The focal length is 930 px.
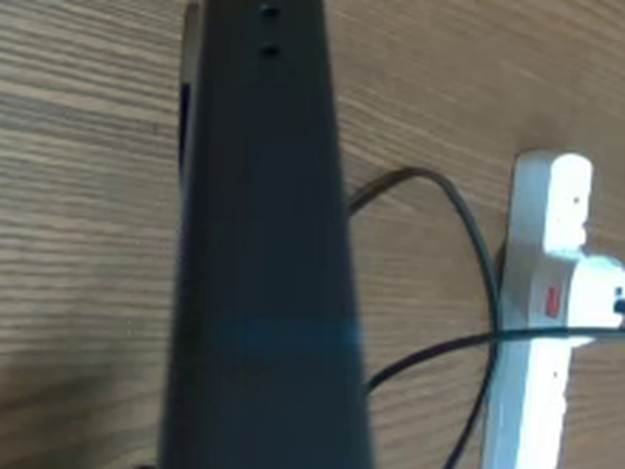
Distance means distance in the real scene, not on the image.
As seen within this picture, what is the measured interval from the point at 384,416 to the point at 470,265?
0.104 metres

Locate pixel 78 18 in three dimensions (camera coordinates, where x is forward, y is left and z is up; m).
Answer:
(0.303, 0.079, 0.073)

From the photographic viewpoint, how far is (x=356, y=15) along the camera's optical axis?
42.4 centimetres

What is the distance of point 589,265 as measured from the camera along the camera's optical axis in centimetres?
54.3

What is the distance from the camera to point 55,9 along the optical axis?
29.5cm

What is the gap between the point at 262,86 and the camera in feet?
0.293

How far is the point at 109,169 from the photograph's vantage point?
0.324m

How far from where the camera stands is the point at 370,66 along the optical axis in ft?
1.436

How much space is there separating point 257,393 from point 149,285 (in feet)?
0.945

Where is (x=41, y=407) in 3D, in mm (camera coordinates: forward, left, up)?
(318, 95, -61)

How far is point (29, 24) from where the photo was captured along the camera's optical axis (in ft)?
0.947

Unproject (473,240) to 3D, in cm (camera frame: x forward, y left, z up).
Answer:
(53.8, -8.9, -0.3)

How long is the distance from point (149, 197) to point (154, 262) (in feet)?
0.084

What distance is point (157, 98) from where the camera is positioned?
336 mm

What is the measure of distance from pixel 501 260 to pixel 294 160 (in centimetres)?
50.0

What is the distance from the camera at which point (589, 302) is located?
54.4cm
